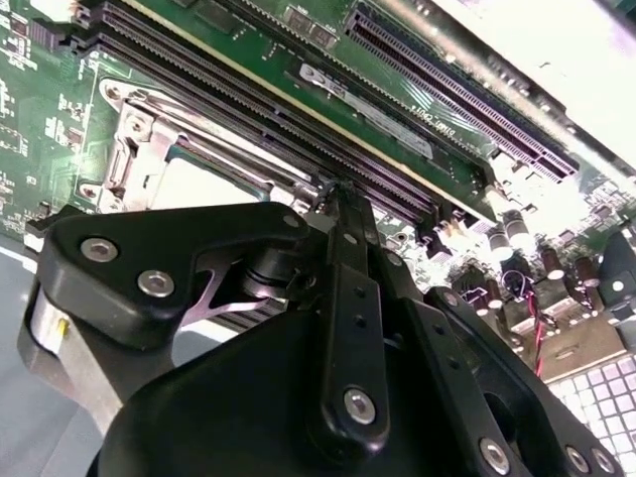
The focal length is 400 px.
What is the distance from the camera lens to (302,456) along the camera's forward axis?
6.1 centimetres

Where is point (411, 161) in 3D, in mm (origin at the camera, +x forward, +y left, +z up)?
(117, -28, 23)

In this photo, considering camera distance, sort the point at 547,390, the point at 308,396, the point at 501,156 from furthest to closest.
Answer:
1. the point at 501,156
2. the point at 547,390
3. the point at 308,396

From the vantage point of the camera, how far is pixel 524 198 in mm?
155

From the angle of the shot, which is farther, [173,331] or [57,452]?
[57,452]

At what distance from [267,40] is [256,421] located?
100 millimetres

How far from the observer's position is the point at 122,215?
0.284 feet

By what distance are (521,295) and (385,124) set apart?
3.83 inches

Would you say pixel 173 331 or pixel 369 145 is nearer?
pixel 173 331

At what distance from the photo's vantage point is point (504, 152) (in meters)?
0.14

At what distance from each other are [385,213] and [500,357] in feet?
0.26

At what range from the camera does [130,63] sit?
5.13 inches

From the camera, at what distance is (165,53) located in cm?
12.8

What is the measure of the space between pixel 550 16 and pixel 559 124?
0.02 meters

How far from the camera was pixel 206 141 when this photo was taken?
151mm

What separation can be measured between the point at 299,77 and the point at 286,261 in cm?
5.1

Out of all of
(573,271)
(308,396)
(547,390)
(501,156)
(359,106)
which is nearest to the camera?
(308,396)

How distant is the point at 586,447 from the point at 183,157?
0.15m

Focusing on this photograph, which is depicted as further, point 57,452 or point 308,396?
point 57,452

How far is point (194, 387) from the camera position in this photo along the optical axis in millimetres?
63

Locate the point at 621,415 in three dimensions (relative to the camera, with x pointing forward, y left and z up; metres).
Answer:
(0.146, -0.111, -0.065)

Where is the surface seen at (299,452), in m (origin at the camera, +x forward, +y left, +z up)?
(0.061, 0.003, -0.033)

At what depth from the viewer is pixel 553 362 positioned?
17.8 cm
